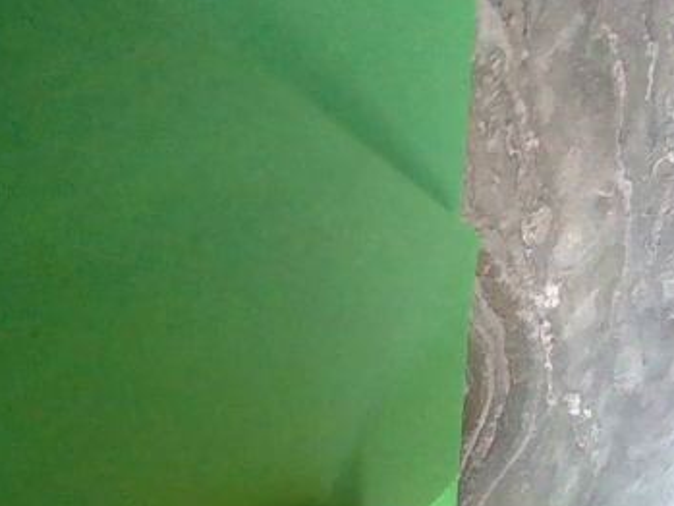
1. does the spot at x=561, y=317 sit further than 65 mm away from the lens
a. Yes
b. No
a. Yes
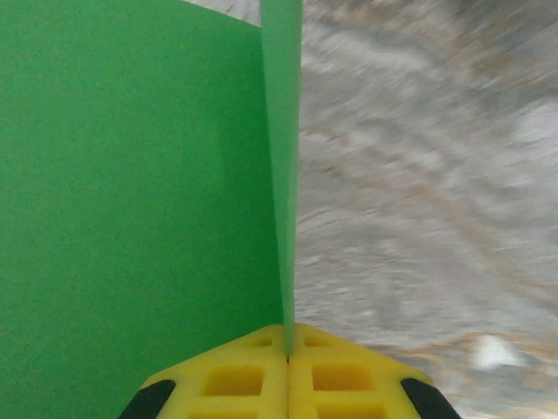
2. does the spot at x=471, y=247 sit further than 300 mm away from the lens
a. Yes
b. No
b. No
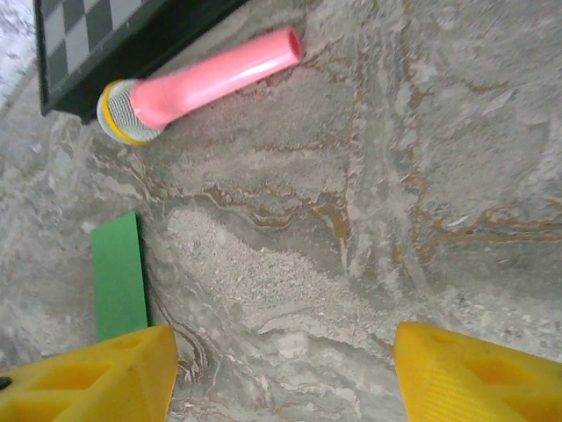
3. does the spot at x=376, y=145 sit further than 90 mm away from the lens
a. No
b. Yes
b. Yes
